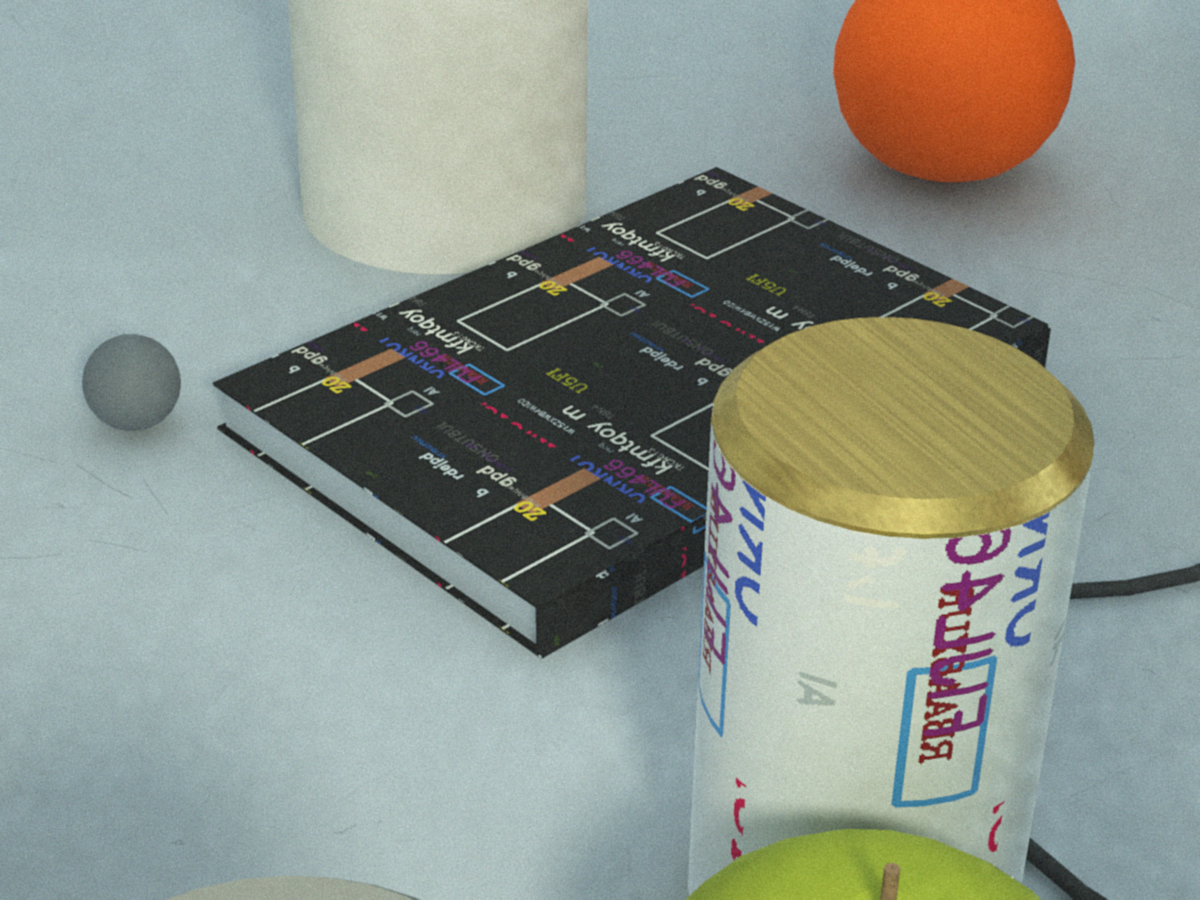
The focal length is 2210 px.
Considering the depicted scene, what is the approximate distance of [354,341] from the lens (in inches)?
23.70

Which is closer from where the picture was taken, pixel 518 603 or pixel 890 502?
pixel 890 502

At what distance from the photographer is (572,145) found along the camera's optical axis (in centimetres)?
66.8

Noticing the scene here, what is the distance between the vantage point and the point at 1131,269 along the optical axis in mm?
672

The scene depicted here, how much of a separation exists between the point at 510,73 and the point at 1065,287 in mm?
178

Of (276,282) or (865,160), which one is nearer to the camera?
(276,282)

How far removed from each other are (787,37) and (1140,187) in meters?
0.158

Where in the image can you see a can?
(883, 589)

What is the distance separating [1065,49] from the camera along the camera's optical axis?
0.687 m

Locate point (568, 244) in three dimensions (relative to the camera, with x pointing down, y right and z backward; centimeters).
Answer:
(-6.0, -0.9, -64.9)

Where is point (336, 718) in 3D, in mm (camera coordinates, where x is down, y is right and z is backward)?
(60, -59, -496)

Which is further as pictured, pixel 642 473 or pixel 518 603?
pixel 642 473

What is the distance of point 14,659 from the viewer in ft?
1.677

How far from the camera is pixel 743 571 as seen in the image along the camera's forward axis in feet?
1.244

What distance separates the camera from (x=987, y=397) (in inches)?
15.09

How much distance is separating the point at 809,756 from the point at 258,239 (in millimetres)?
346

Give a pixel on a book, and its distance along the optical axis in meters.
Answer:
[573, 396], 0.581 meters

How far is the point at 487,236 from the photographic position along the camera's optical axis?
2.164 ft

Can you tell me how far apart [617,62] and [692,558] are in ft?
0.996
